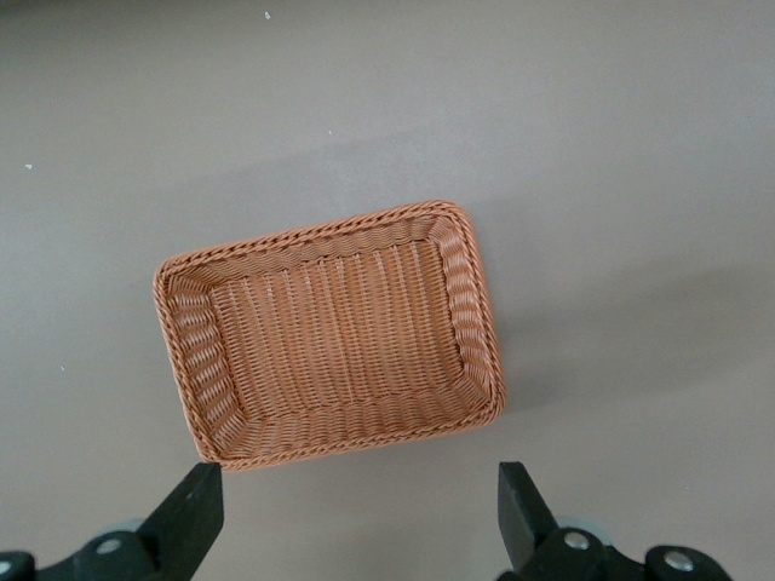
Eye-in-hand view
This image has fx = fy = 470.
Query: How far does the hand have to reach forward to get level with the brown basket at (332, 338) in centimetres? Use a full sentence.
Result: Looking down the gripper's axis, the fingertips are behind the brown basket by 38.4 cm.
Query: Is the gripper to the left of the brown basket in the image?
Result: no
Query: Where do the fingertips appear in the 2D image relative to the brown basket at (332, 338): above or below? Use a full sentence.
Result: The fingertips appear below the brown basket at (332, 338) in the 2D image.
